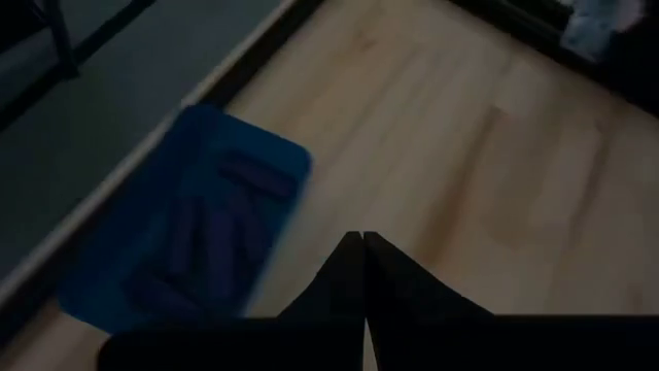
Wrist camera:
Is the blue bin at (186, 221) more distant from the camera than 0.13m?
Yes
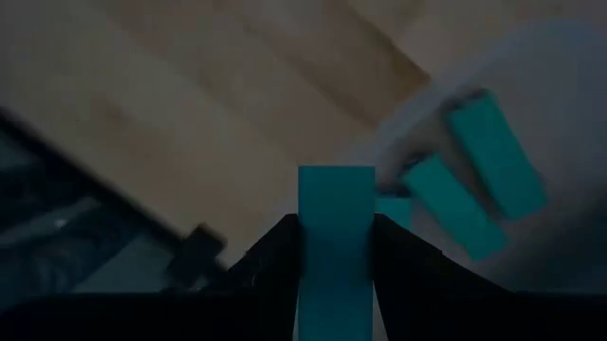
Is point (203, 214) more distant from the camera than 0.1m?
Yes
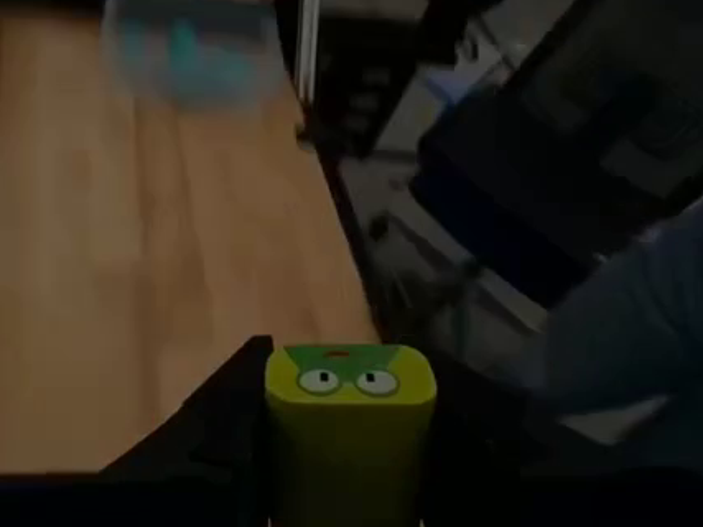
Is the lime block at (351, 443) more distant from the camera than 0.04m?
Yes
